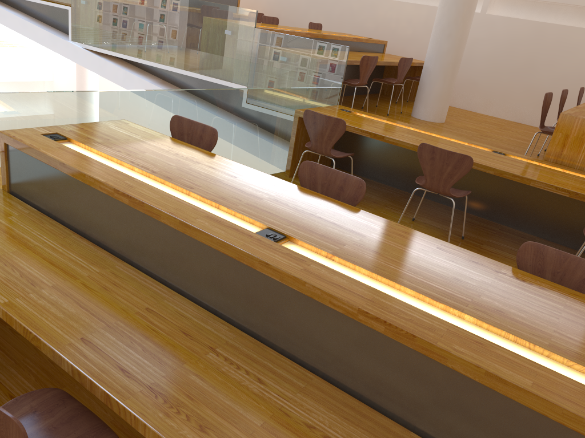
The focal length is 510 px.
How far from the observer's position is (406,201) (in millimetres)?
4460

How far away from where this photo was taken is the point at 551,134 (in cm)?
439

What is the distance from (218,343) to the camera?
1764mm

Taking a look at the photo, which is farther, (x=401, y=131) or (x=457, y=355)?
(x=401, y=131)

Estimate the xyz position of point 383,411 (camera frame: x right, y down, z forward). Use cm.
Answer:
(28, 60, 158)

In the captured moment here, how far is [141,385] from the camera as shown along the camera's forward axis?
4.98 ft

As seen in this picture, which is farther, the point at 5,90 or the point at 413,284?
the point at 5,90

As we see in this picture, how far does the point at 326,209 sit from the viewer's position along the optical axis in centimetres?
225

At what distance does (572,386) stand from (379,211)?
2.81m

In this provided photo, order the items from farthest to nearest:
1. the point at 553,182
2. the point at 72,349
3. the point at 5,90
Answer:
the point at 5,90 → the point at 553,182 → the point at 72,349

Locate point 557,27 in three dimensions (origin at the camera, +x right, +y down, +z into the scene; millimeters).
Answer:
(3602, -2602, 6877)

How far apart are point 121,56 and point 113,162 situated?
4.36 m

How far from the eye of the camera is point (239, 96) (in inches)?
152

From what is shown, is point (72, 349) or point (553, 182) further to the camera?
point (553, 182)

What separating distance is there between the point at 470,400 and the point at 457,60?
17.8 feet

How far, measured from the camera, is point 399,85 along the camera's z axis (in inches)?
307

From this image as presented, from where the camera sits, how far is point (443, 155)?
3395 mm

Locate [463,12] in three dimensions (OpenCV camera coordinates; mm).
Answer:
(1958, -2370, 5797)

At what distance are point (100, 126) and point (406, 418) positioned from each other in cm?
228

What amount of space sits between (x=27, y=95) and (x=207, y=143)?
970 millimetres

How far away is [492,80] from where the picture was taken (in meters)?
7.51

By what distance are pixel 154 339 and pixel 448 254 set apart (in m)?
1.15

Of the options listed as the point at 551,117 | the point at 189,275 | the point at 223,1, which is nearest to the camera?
the point at 189,275
